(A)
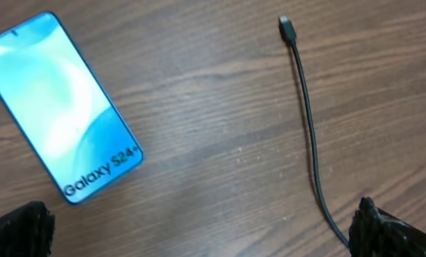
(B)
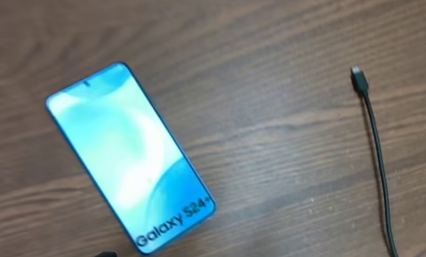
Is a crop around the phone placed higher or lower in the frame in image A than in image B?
Higher.
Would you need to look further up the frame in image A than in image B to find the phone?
Yes.
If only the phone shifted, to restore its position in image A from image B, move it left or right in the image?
Left.
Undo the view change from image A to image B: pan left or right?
Right.
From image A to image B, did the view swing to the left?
Yes.
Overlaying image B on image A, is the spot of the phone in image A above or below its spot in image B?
Above.
